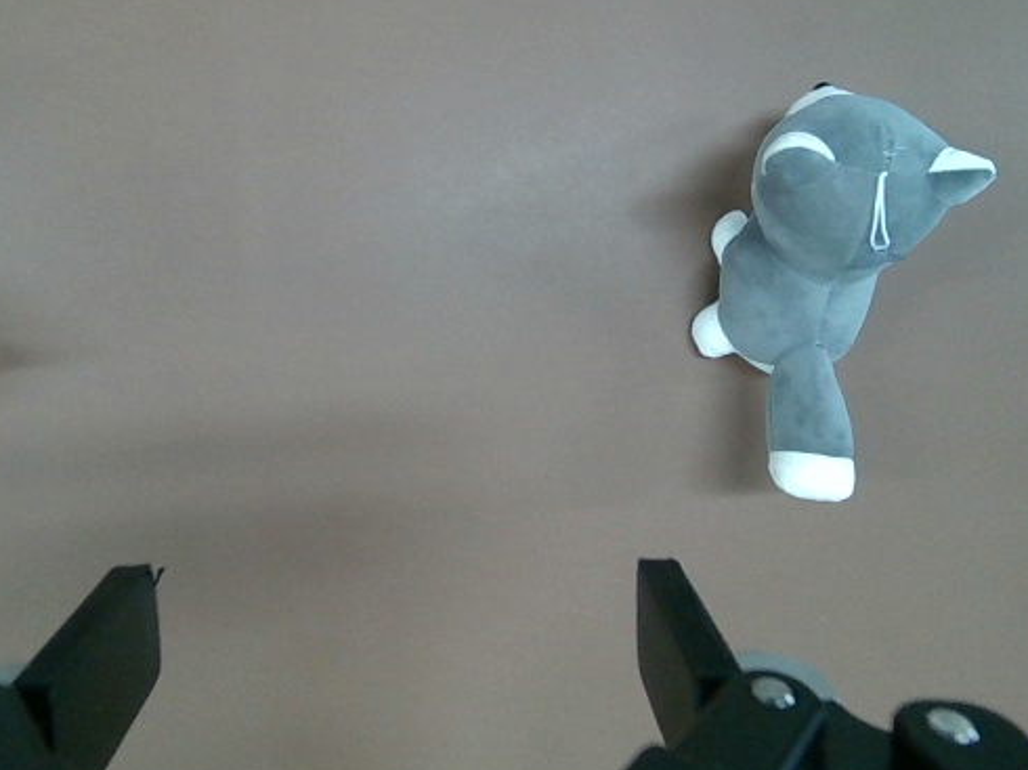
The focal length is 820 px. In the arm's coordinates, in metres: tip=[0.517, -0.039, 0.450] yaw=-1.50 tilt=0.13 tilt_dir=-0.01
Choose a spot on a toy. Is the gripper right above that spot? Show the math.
Toy: at (854, 183)
Going straight down, the gripper lands at: (426, 366)
Error right in the picture ≈ 0.257 m
Error up in the picture ≈ 0.117 m
Picture right, in the arm's axes = (cos(yaw), sin(yaw)) = (cos(-1.50), sin(-1.50)) = (0.071, -0.997)
Picture up, in the arm's axes = (-sin(yaw), cos(yaw)) = (0.997, 0.071)
Move = error right × picture right + error up × picture up = 0.257 × (0.071, -0.997) + 0.117 × (0.997, 0.071) = (0.135, -0.248) m
Goal = tip + move = (0.517, -0.039) + (0.135, -0.248) = (0.652, -0.287) m
Distance to move = √(0.135² + (-0.248)²) = 0.282 m
Lined up (within 0.02 m)? 0.282 ≥ 0.02, so no
